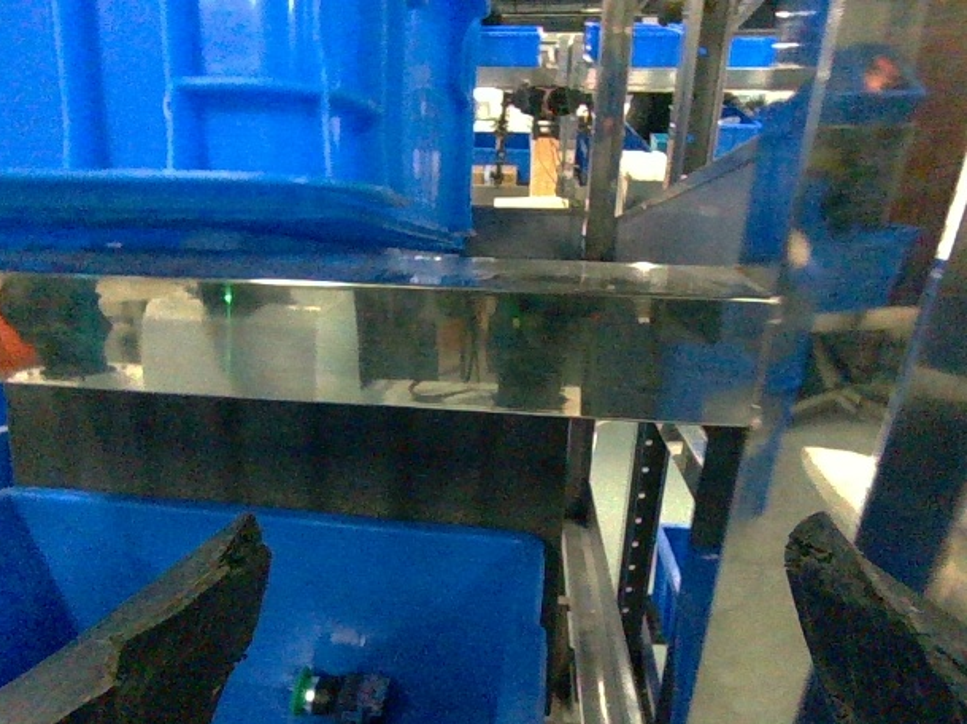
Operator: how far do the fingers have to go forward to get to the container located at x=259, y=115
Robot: 0.104m.
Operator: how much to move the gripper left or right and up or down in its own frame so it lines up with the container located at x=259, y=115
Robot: 0.066m to the left, 0.050m up.
